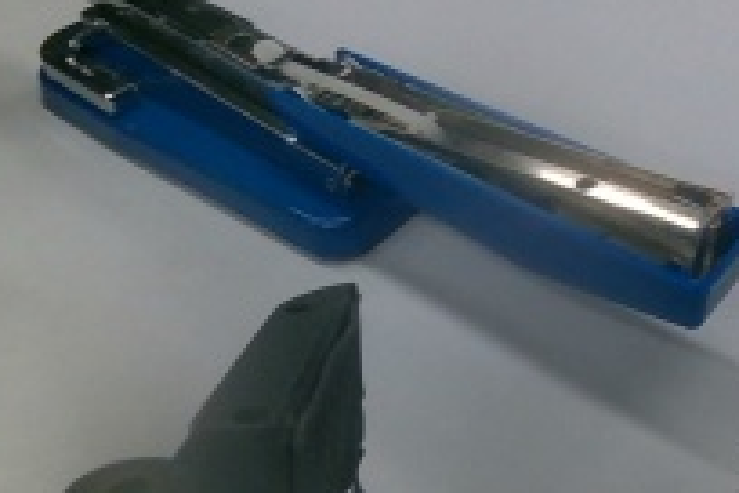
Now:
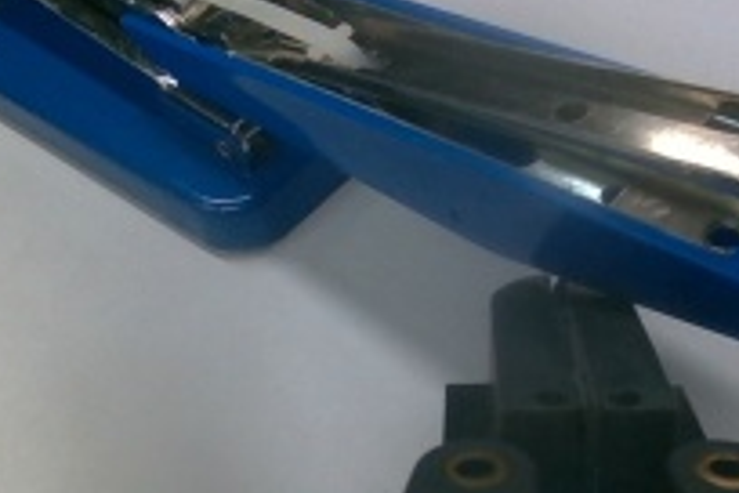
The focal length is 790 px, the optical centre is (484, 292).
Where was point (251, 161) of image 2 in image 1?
[351, 194]
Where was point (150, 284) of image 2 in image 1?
[270, 280]
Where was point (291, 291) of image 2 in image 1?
[376, 286]
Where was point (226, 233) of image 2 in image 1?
[327, 247]
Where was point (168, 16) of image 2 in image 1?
[301, 91]
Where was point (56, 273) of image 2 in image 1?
[200, 273]
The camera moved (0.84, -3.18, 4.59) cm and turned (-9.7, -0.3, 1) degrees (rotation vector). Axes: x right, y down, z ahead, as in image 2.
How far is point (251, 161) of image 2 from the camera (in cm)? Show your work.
Same point in image 1: (351, 194)
Lens distortion: small
With the camera's turn undone = (351, 194) rotated by (9.7, 0.3, -1) degrees = (348, 57)
Disparity in y = 57 - 161 = -104 px
Pixels from centre = 57 - 292 = -235 px
Depth = (focal length * move down - pixels from centre * move ahead) / disparity = (790 * (-3.18) - (-235) * 4.59) / (-104) = (-2512.2 - (-1078.65)) / (-104) = -1433.55 / (-104) = 13.8 cm
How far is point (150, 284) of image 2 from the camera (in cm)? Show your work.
Same point in image 1: (270, 280)
Lens distortion: small
With the camera's turn undone = (270, 280) rotated by (9.7, 0.3, -1) degrees = (270, 148)
Disparity in y = 148 - 284 = -136 px
Pixels from centre = 148 - 292 = -144 px
Depth = (focal length * move down - pixels from centre * move ahead) / disparity = (790 * (-3.18) - (-144) * 4.59) / (-136) = (-2512.2 - (-660.96)) / (-136) = -1851.24 / (-136) = 13.6 cm
